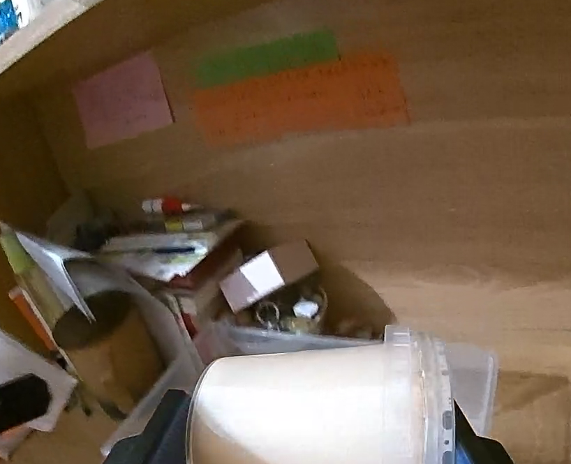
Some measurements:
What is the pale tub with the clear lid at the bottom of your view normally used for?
Holding food or other contents

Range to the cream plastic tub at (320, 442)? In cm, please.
8.6

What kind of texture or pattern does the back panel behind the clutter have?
Wood grain

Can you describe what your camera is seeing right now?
A pale plastic tub with a clear lid lies on its side in the foreground, in front of a wooden shelf with a cluttered pile of items and coloured paper pieces on the back panel.

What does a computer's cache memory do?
It keeps frequently used data close at hand so the processor can get it faster.

